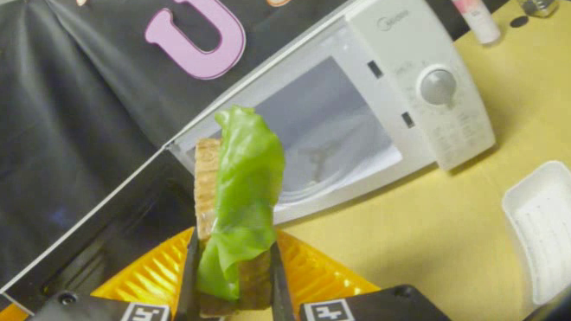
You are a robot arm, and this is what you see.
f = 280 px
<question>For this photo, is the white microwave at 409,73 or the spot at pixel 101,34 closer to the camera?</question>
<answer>white microwave at 409,73</answer>
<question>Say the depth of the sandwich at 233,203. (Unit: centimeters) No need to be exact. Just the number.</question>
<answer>11</answer>
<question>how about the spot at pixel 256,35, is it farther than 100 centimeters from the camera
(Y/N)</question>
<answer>N</answer>
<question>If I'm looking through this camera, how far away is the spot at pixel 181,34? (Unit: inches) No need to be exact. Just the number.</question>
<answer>26</answer>
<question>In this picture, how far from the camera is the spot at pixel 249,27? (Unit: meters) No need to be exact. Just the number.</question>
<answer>0.62</answer>
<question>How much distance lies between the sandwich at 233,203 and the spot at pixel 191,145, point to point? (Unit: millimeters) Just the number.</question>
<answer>305</answer>
